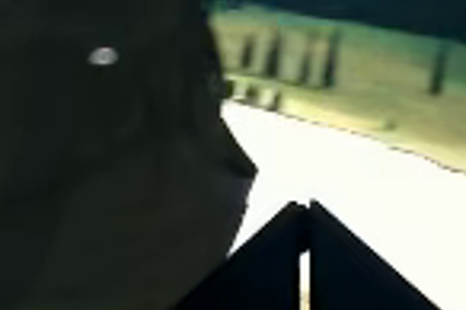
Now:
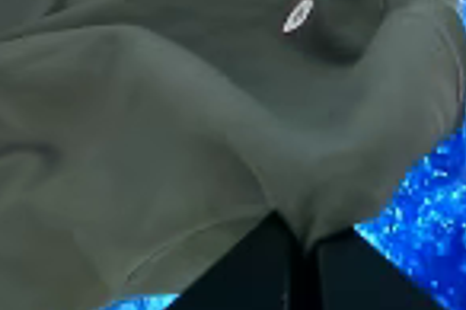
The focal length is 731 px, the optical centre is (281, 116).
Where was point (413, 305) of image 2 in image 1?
on the gripper
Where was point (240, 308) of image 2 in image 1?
on the gripper
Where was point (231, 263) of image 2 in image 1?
on the gripper
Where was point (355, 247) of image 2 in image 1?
on the gripper
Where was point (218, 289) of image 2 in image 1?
on the gripper
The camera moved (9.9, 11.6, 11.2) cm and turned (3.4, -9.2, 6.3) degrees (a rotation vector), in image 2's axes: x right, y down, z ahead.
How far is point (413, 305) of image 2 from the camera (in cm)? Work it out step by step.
Same point in image 1: it moves with the camera, so can't triangulate
Depth ~ 13.2 cm
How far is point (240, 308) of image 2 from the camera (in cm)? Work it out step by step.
Same point in image 1: it moves with the camera, so can't triangulate
Depth ~ 13.2 cm
